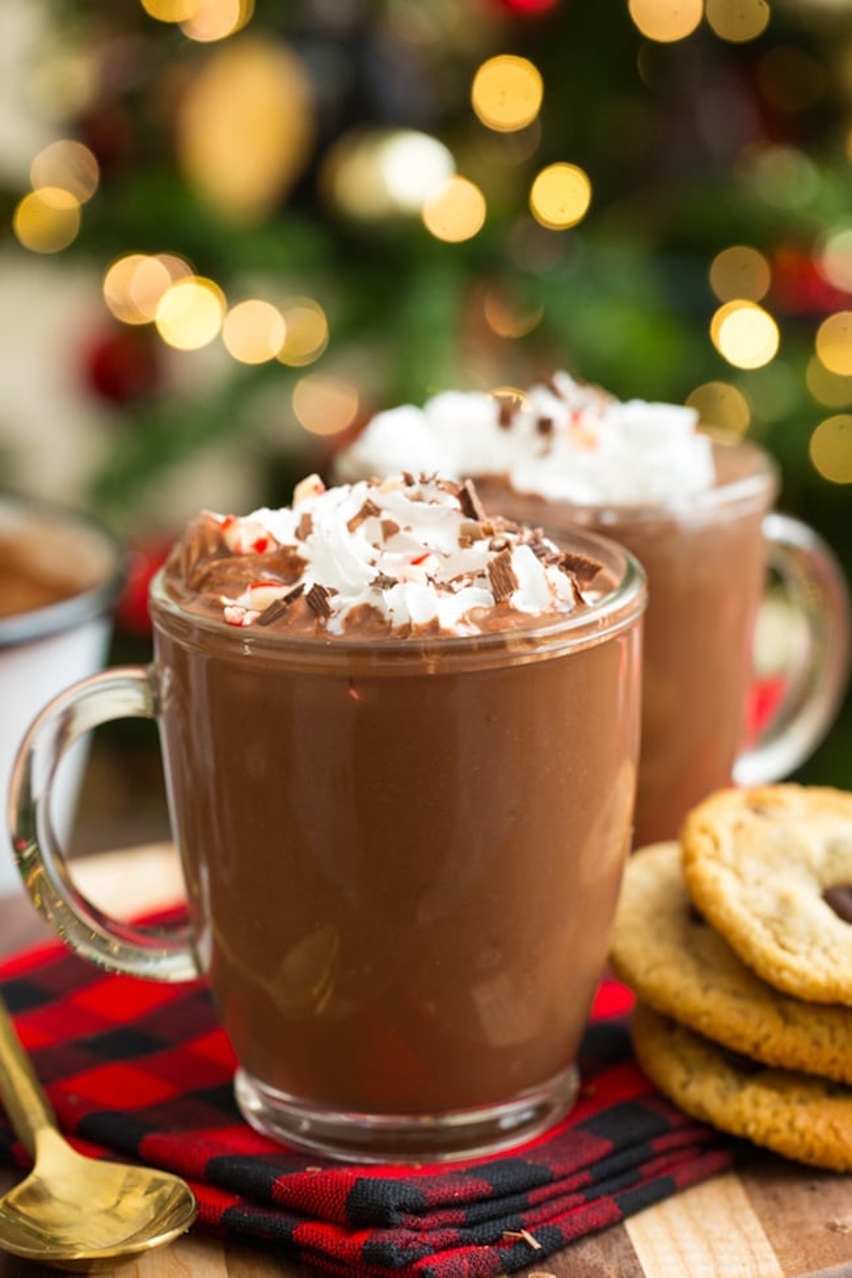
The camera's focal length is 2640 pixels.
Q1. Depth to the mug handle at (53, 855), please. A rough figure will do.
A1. 50 centimetres

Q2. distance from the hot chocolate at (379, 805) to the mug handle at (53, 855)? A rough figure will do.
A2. 7 centimetres

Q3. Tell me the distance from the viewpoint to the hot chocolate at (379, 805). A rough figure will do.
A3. 46 centimetres

